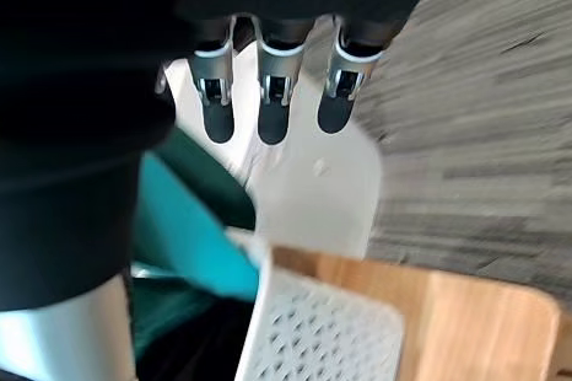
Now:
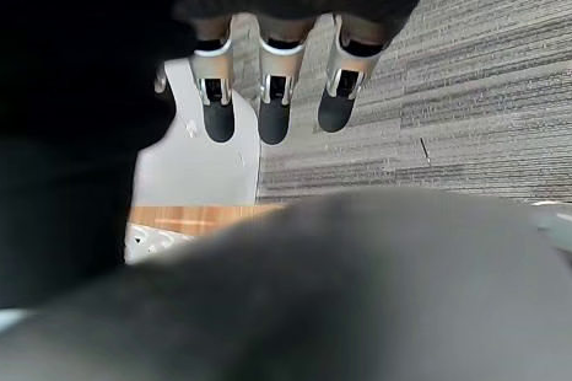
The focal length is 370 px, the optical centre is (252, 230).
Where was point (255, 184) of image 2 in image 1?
[371, 226]
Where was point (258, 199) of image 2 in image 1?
[371, 241]
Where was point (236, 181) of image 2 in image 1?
[352, 219]
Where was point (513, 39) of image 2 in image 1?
out of view
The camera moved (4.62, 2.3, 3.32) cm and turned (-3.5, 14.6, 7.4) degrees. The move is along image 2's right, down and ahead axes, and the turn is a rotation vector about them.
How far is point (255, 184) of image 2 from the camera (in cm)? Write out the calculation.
Same point in image 1: (371, 226)
Lens distortion: small
With the camera's turn undone = (371, 226) rotated by (3.5, -14.6, -7.4) degrees = (270, 195)
Parallax in x = 270 − 255 = 15 px
Pixels from centre = 270 − 252 = 18 px
Depth = (focal length × move right − pixels from centre × move ahead) / parallax = (370 × 4.62 − 18 × 3.32) / 15 = (1709.4 − 59.76) / 15 = 1649.64 / 15 = 110.0 cm
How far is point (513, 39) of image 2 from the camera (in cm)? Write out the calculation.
Same point in image 1: out of view, so can't triangulate
Depth by eye ≈ 68.0 cm
